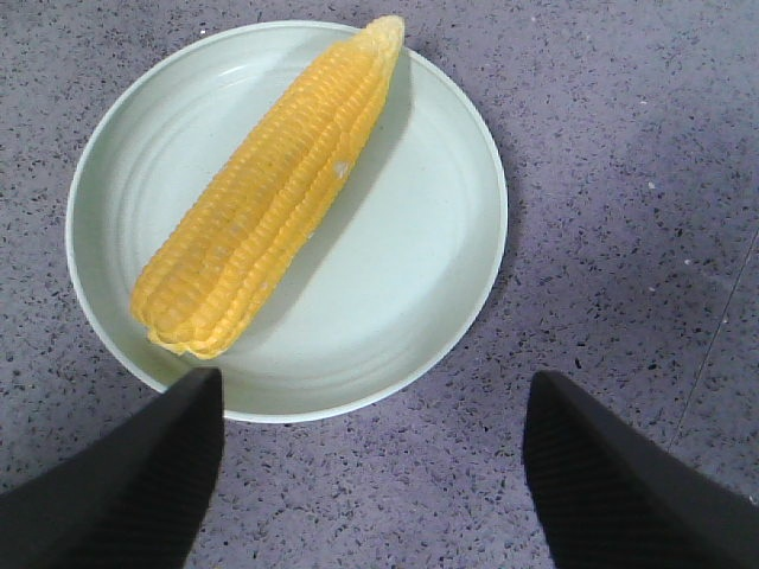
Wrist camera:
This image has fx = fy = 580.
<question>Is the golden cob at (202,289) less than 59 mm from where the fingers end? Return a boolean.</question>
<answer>false</answer>
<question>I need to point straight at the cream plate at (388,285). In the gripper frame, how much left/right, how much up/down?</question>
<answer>right: 6 mm, down: 36 mm</answer>
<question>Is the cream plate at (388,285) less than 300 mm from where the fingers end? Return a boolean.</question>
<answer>true</answer>
